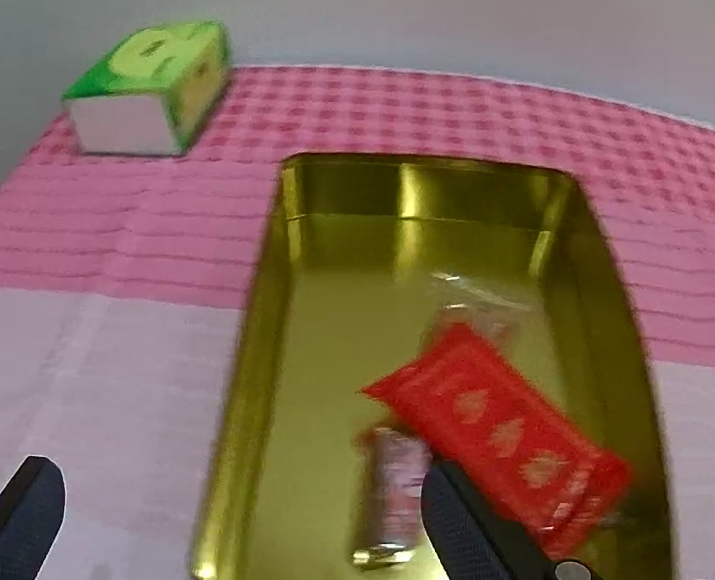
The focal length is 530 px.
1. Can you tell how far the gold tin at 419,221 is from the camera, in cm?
It's 32.5cm away.
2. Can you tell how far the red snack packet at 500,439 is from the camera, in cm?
It's 19.4cm away.
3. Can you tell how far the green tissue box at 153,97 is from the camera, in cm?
It's 33.9cm away.
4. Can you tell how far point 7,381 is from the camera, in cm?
It's 24.1cm away.
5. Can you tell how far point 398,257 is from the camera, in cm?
It's 30.5cm away.
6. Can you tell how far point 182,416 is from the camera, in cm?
It's 23.7cm away.
